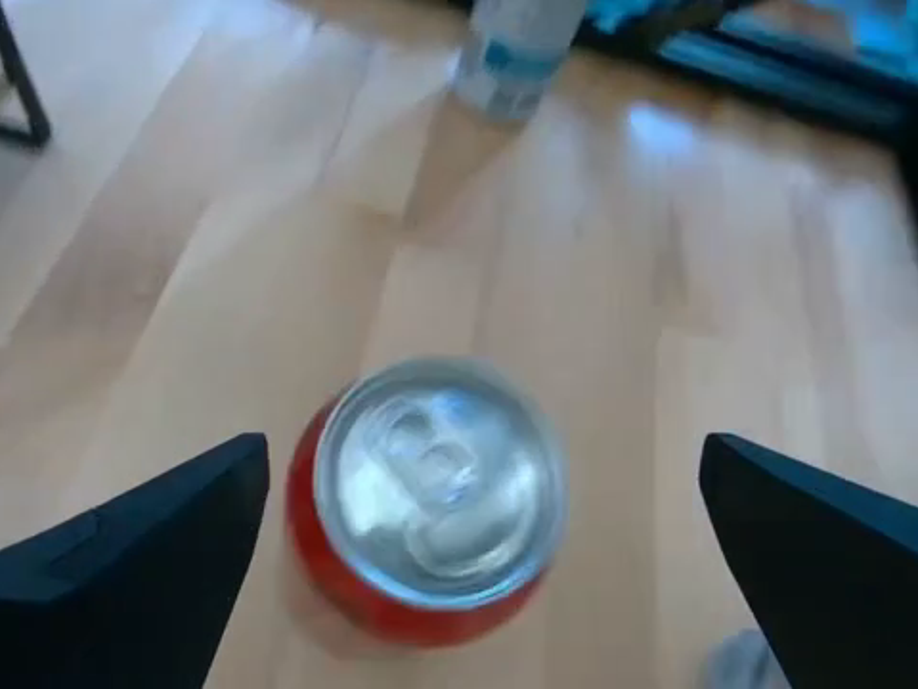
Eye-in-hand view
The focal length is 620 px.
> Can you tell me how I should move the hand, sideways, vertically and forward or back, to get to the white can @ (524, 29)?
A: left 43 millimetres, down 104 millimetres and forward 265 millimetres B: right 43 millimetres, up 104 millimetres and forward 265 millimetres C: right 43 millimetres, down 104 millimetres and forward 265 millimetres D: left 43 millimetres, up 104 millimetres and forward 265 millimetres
B: right 43 millimetres, up 104 millimetres and forward 265 millimetres
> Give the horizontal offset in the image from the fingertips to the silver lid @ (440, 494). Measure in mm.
left 6 millimetres
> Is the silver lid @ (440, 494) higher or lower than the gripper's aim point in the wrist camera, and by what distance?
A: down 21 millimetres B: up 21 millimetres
A: down 21 millimetres
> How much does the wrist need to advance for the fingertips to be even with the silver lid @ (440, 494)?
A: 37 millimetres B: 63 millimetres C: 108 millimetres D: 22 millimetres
D: 22 millimetres
